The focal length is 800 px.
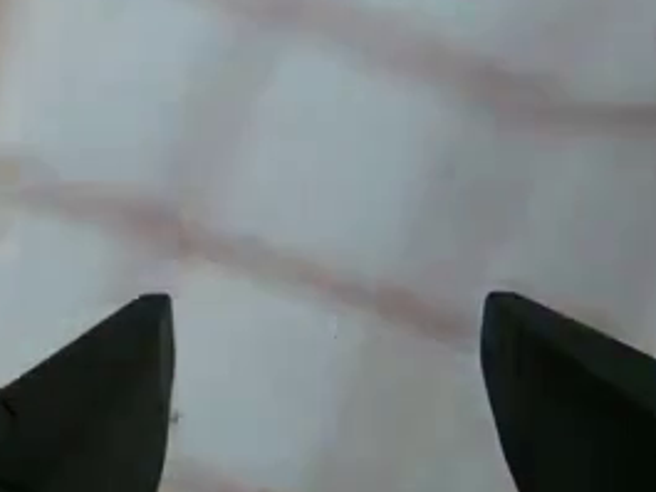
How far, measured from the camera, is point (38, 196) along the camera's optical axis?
0.616ft

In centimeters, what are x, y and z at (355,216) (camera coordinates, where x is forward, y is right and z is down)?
(20.6, 0.6, -0.8)

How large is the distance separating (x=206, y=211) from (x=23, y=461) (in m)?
0.14

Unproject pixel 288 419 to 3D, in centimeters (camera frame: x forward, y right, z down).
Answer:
(21.0, -1.1, 4.4)

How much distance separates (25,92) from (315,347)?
3.77 inches

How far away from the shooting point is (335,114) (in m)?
0.20

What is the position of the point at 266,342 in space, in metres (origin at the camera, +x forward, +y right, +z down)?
(0.206, -0.016, 0.024)

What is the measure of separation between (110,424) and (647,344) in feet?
0.62

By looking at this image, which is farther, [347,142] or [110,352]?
[347,142]

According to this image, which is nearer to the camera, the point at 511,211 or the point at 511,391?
the point at 511,391

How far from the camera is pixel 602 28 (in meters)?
0.22

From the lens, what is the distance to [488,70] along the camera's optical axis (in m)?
0.21

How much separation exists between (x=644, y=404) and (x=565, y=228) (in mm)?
150

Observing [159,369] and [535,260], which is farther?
[535,260]

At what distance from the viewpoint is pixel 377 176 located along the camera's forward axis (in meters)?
0.21

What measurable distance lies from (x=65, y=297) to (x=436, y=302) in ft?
0.31

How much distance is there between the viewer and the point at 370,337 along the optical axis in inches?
8.35

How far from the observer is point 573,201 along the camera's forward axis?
0.22 metres

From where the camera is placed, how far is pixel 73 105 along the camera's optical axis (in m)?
0.19

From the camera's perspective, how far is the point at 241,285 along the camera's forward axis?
20.2 cm

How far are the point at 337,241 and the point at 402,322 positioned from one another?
0.03 meters
